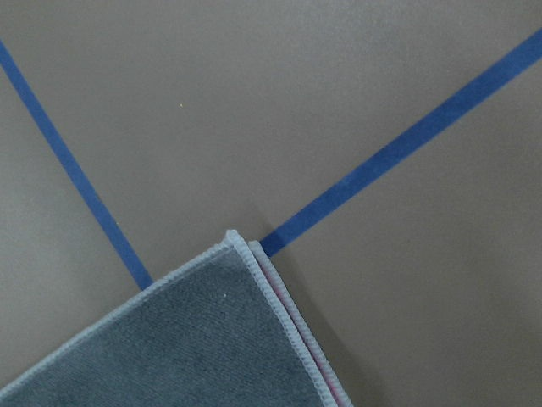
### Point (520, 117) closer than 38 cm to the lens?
Yes

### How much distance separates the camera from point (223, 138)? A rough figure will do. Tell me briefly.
Relative to the camera, point (223, 138) sits at a depth of 21 cm.

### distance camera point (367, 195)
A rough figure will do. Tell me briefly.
From where the picture was taken, point (367, 195) is about 19 cm away.

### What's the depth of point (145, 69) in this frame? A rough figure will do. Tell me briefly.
The range from the camera to point (145, 69) is 23 cm.

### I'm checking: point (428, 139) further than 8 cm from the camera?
Yes

